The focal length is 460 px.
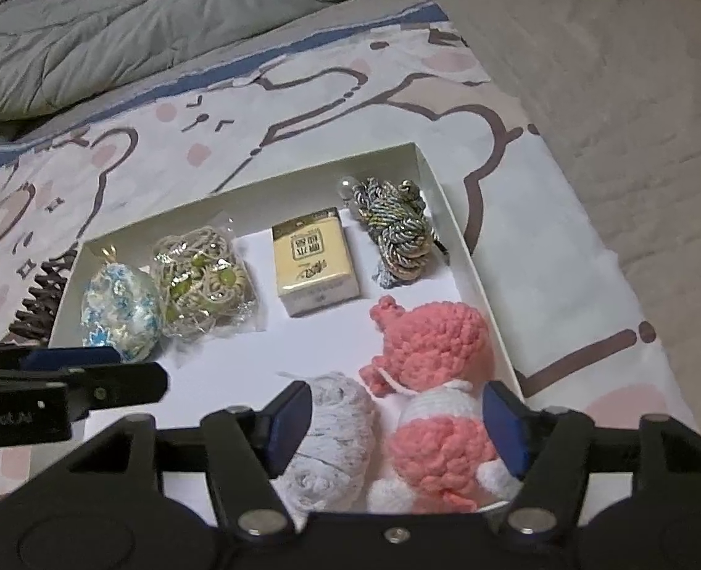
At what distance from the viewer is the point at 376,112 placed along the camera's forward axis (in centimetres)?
45.0

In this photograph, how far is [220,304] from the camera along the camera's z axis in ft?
1.056

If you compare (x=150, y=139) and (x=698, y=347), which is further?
(x=150, y=139)

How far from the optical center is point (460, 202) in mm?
358

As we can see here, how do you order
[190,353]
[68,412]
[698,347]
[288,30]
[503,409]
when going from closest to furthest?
[503,409] → [68,412] → [698,347] → [190,353] → [288,30]

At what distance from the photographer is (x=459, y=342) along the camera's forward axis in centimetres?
23.4

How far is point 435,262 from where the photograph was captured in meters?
0.328

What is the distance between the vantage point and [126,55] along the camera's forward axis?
0.681 metres

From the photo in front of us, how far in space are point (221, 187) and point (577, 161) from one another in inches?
13.77

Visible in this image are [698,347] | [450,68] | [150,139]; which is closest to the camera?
[698,347]

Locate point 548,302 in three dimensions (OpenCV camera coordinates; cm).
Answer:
(12.7, 1.2, 27.8)

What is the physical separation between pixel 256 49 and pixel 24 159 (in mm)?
421

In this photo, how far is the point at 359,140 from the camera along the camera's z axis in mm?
430

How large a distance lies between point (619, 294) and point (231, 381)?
265mm

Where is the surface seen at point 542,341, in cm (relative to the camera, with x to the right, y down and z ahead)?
(11.8, 3.6, 26.6)

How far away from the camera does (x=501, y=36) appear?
53.2 cm

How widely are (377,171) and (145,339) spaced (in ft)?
0.737

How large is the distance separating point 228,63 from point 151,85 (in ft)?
0.484

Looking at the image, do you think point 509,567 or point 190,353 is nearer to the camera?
point 509,567

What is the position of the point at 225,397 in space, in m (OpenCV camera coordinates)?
(-0.087, 0.077, 0.304)

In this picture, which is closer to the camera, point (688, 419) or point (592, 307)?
point (688, 419)

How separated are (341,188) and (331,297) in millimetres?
94

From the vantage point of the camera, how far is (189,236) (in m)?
0.352
